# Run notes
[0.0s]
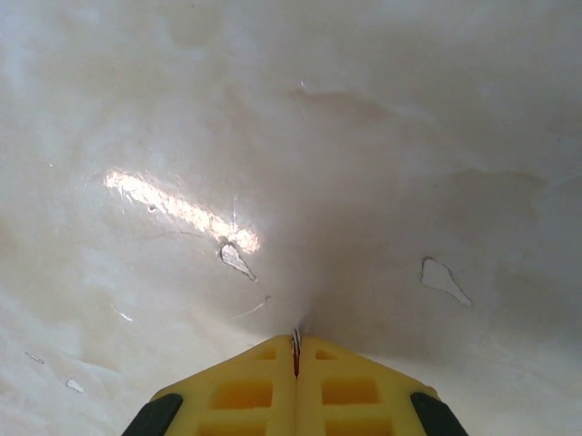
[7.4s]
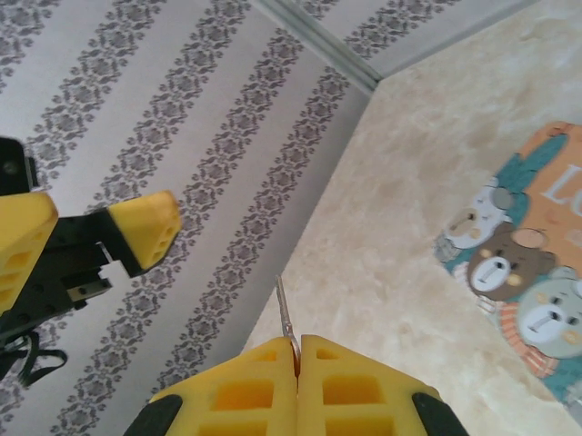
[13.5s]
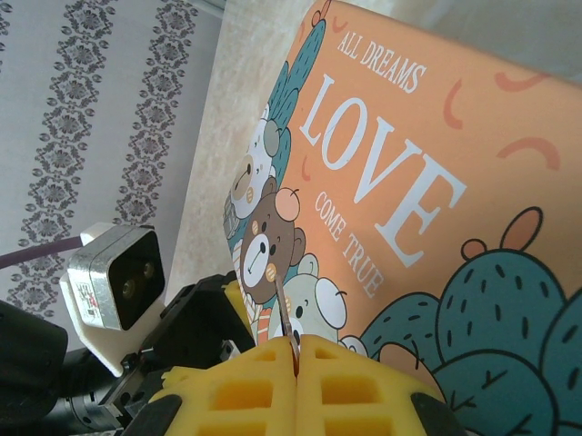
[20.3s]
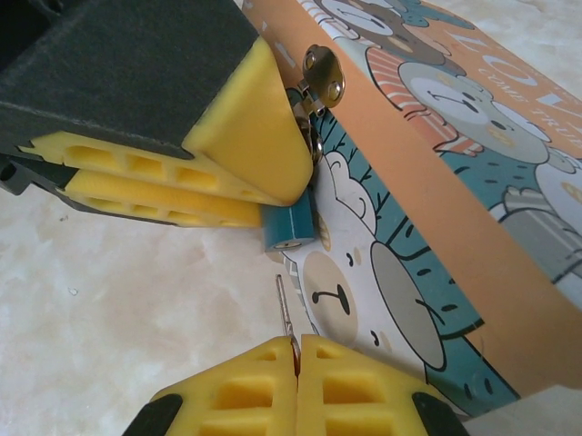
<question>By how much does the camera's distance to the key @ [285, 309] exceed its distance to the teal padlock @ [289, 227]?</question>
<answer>approx. 76 mm</answer>
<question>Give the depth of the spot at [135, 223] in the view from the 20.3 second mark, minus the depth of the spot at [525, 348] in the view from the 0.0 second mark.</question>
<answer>133 mm</answer>
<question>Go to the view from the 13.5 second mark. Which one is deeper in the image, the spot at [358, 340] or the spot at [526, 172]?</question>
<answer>the spot at [358, 340]</answer>
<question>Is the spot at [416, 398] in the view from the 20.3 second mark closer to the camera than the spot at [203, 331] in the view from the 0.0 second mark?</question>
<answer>yep</answer>
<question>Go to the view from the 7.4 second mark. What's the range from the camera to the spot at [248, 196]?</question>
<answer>approx. 757 mm</answer>
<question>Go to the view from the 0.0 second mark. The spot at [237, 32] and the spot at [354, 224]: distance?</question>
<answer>approx. 50 mm</answer>
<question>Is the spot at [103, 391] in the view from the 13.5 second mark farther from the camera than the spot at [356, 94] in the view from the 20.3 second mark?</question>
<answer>yep</answer>
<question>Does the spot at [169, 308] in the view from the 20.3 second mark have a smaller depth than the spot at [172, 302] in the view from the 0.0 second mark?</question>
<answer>nope</answer>
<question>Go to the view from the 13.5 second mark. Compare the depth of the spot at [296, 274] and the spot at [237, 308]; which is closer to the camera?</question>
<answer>the spot at [296, 274]</answer>
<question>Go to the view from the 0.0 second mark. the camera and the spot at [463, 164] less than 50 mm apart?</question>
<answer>nope</answer>
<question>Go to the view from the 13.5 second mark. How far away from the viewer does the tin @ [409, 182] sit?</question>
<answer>approx. 92 mm</answer>
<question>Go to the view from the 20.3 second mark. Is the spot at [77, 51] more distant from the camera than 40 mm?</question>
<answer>yep</answer>
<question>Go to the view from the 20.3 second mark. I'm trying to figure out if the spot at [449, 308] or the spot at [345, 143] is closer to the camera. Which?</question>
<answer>the spot at [449, 308]</answer>
